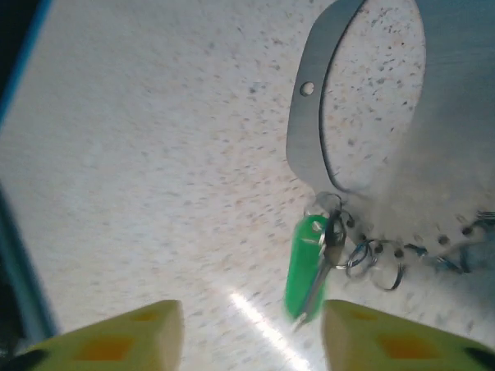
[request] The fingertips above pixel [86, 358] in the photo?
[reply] Yes.
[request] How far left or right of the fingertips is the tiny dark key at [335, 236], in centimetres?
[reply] Right 4.2 centimetres.
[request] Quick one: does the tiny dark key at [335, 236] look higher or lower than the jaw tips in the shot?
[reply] Higher.
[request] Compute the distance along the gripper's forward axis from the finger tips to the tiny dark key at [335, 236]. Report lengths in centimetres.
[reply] Approximately 6.7 centimetres.
